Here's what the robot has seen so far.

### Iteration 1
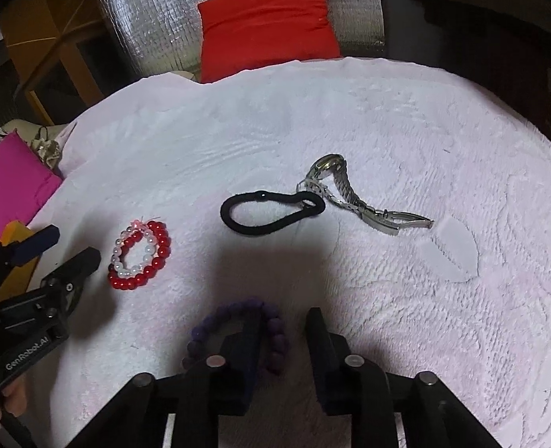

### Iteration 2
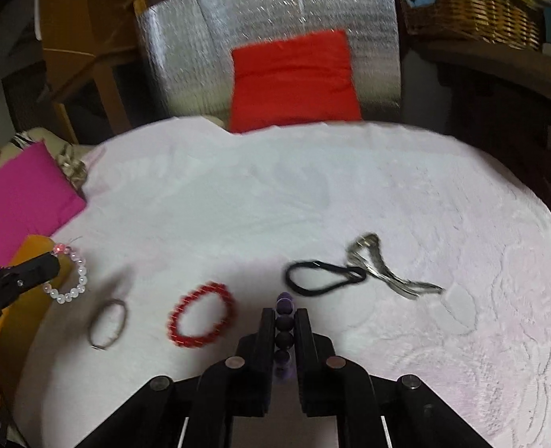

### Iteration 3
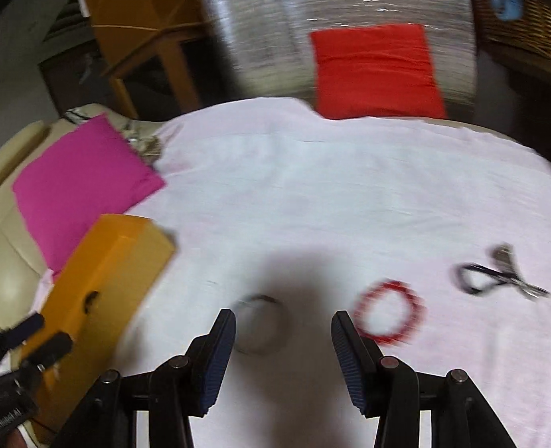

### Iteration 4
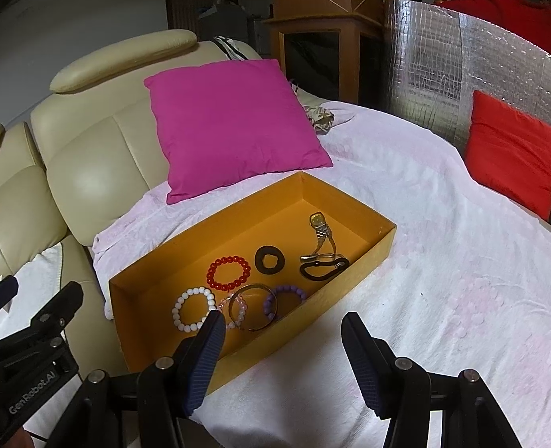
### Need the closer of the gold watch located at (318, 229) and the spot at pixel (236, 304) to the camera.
The spot at pixel (236, 304)

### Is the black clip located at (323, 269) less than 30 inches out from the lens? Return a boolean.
True

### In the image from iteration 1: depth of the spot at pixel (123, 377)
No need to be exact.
Approximately 4 inches

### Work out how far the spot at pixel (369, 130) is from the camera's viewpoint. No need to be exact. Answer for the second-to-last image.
Approximately 18 inches

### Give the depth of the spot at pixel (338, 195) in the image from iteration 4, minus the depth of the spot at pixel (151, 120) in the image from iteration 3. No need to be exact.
-22 inches

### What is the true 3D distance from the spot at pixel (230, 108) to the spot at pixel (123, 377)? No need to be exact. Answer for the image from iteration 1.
Approximately 13 inches

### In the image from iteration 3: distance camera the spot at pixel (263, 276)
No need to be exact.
Approximately 10 inches

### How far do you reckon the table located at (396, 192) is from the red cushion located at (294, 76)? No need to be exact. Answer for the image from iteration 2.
Approximately 23 inches

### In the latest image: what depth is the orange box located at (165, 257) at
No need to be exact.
Approximately 13 inches

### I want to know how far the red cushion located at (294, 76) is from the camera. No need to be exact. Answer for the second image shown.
Approximately 26 inches

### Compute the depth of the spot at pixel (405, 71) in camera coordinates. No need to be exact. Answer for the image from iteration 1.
Approximately 13 inches

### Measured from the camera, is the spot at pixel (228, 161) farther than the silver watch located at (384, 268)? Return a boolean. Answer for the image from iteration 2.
True

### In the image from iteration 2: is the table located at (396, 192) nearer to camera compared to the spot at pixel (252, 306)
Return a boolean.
False

